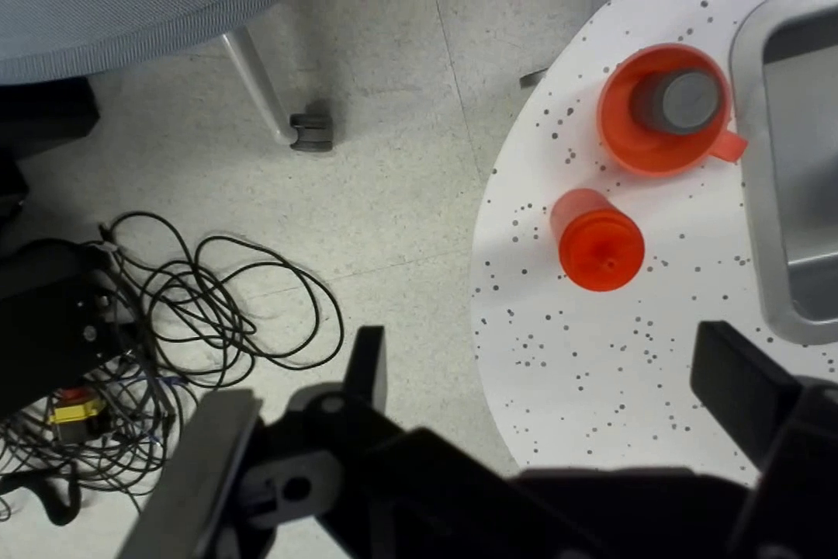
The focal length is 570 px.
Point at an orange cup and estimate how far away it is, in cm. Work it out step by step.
Pixel: (658, 154)
Opposite edges: (652, 46), (680, 172)
Size in pixels = √((680 - 652)² + (172 - 46)²) = 129 px
Actual size ≈ 5.7 cm
Depth = focal length × actual size / size in pixels = 570 × 5.7 / 129 = 25.2 cm
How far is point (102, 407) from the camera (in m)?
1.05
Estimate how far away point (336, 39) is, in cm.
83.7
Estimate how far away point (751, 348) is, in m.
0.14
